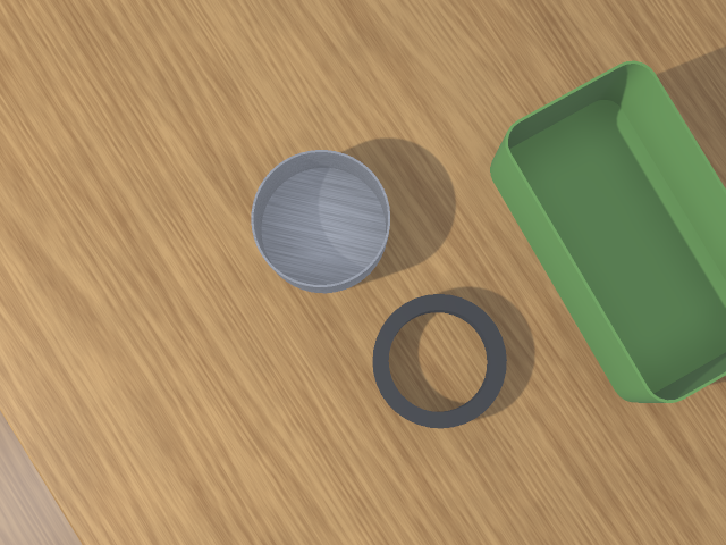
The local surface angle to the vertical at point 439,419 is 90 deg.
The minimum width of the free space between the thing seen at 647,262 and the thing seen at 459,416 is 2.3 inches.
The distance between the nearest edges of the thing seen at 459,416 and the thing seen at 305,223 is 1.4 inches.
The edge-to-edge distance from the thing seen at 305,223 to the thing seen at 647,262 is 3.4 inches.
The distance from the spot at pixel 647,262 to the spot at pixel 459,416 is 7.5 inches.
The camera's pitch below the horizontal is 83 deg.
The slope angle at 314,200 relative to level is 0 deg.
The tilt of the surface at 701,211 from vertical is 0 deg.
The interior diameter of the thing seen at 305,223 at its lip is 3.9 inches.
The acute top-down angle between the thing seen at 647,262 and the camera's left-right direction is 61 deg.
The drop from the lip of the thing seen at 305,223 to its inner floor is 1.9 inches.
